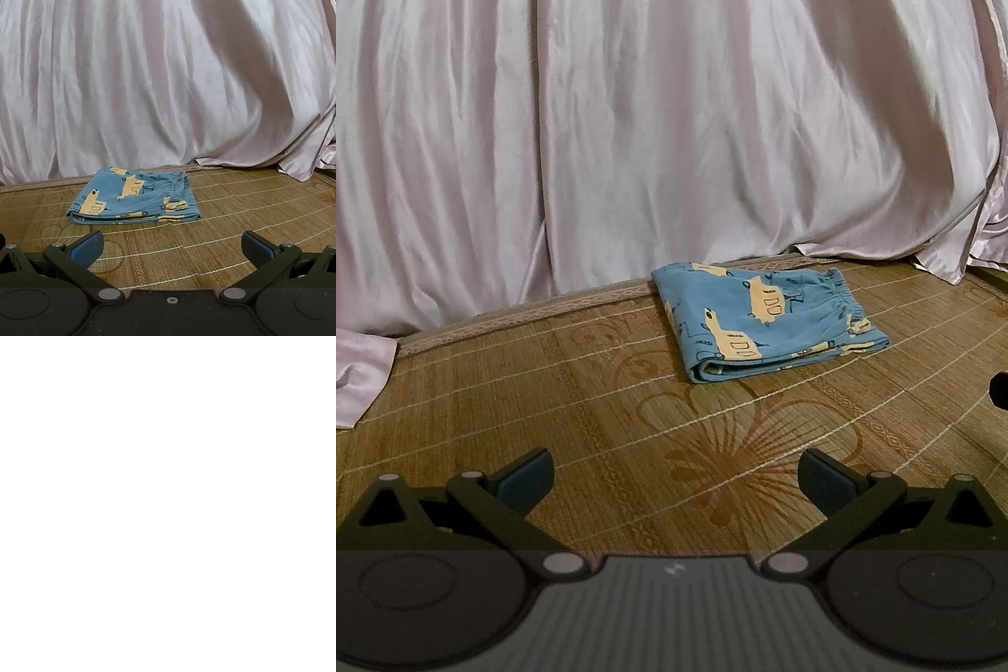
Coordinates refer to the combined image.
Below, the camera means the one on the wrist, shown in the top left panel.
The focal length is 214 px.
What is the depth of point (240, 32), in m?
0.416
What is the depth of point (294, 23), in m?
0.388
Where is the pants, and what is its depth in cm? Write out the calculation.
Location: (135, 201)
Edges: (76, 196), (193, 194)
Size in pixels = √((193 − 76)² + (196 − 194)²) = 117 px
Real size ≈ 21.5 cm
Distance = focal length × real size ÷ size in pixels = 214 × 21.5 ÷ 117 = 39.3 cm
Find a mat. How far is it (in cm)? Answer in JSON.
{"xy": [284, 226], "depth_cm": 32.2}
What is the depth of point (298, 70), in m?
0.407
